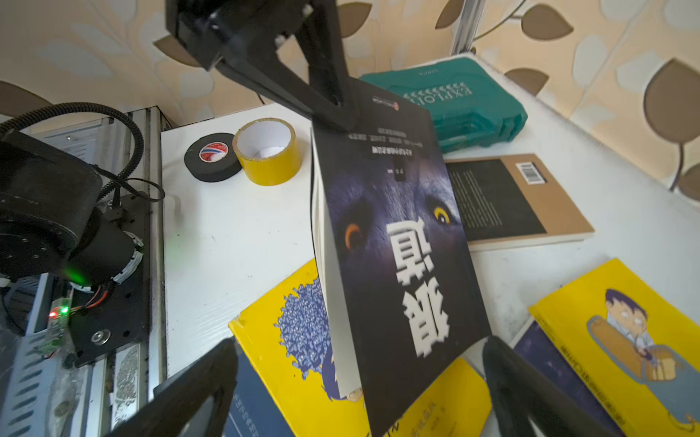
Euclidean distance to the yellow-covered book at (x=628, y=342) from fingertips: 29.7 centimeters
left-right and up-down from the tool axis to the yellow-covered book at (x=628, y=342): right by 25.6 centimeters and down by 11.7 centimeters
